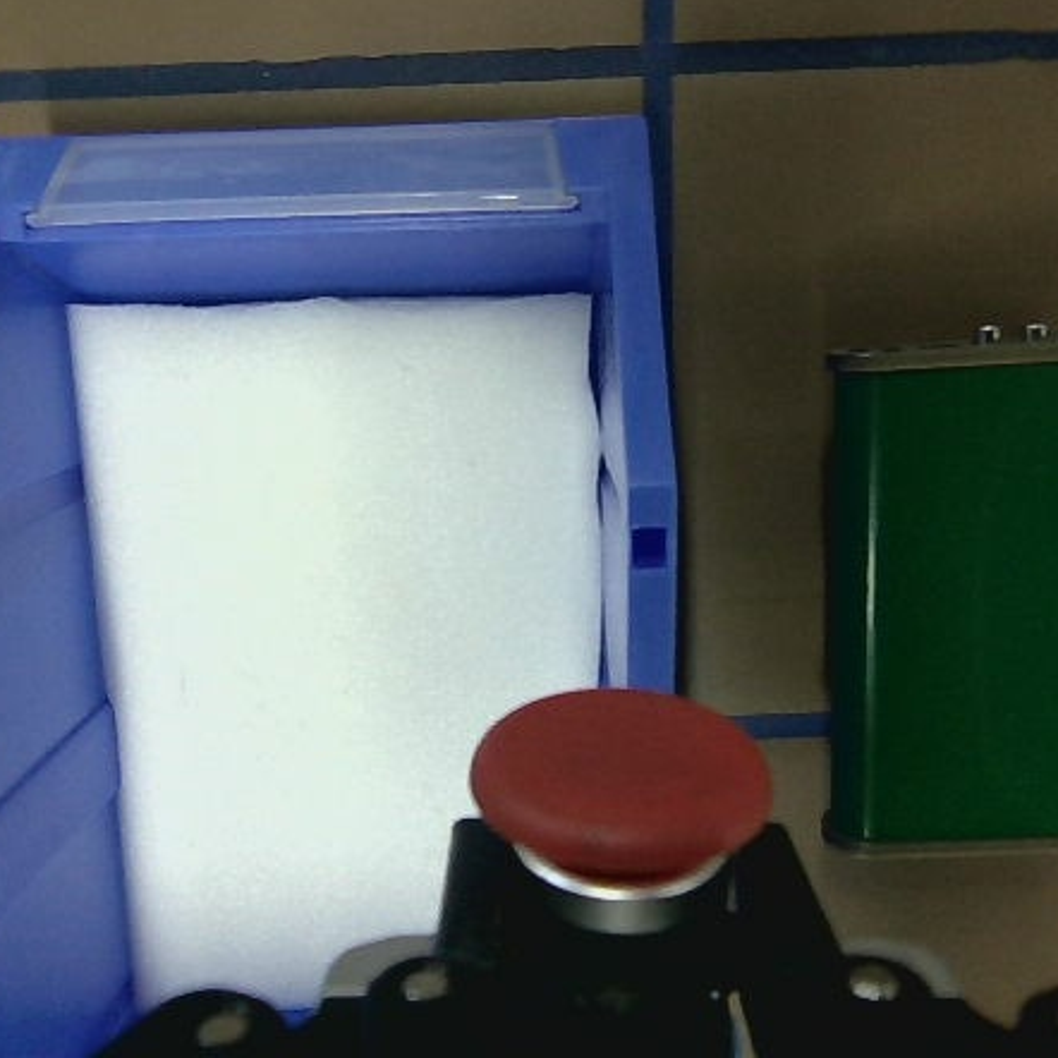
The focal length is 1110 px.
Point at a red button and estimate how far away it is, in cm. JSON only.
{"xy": [630, 788], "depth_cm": 13.6}
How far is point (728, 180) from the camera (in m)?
0.381
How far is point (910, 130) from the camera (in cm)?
37.7
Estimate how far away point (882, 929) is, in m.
0.439
